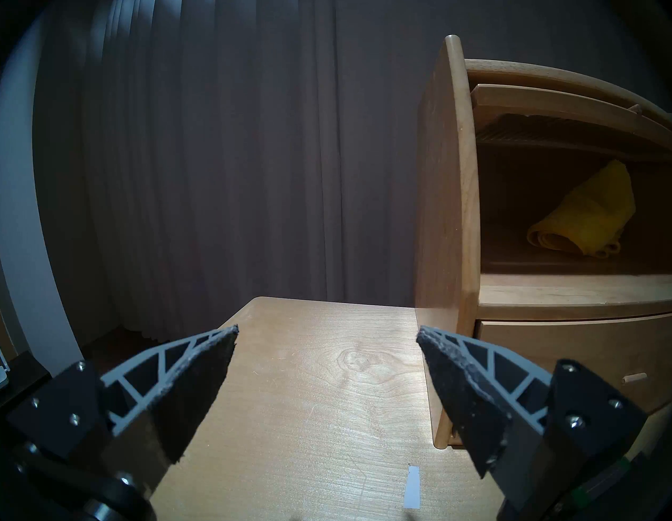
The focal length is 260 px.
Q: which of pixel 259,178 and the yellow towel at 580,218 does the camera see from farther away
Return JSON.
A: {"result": "pixel 259,178"}
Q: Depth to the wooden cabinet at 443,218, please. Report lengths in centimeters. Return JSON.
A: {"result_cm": 25.7}
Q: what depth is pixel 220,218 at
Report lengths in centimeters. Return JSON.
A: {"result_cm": 119.7}
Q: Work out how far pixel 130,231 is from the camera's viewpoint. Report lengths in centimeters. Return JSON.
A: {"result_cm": 136.4}
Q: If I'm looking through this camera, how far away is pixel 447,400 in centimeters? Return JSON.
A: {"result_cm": 8.3}
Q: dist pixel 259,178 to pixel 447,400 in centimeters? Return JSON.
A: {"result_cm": 115.6}
